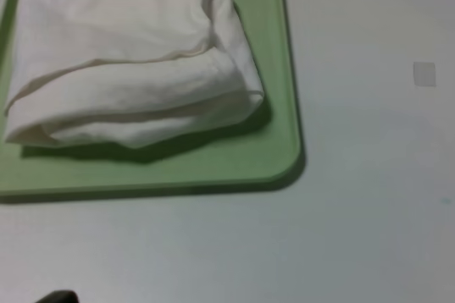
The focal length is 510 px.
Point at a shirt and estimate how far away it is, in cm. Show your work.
Pixel: (127, 66)
Endpoints: (12, 68), (255, 68)
Span in pixels = 255 - 12 = 243 px
Actual span ≈ 18.6 cm
Distance from the camera = focal length × actual span / span in pixels = 510 × 18.6 / 243 = 39.0 cm
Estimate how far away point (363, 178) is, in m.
0.38
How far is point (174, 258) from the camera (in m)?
0.34
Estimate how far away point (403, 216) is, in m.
0.36
